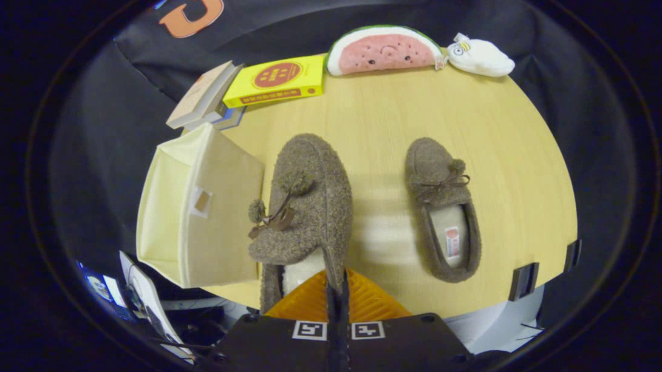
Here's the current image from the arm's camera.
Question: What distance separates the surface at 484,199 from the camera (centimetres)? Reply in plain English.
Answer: From the viewpoint of this photo, the surface at 484,199 is 24.7 cm away.

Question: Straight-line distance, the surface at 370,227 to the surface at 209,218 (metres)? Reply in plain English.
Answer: The Euclidean distance from the surface at 370,227 to the surface at 209,218 measures 0.235 m.

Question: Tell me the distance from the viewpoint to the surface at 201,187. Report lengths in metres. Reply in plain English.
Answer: The z-distance from the camera to the surface at 201,187 is 0.223 m.

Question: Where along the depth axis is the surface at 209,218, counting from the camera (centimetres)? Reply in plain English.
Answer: From the lens, the surface at 209,218 is about 22.9 cm away.

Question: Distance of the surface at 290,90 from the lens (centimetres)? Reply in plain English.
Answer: Along the camera's viewing axis, the surface at 290,90 is 40.5 cm out.

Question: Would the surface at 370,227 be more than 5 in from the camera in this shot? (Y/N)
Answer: Y

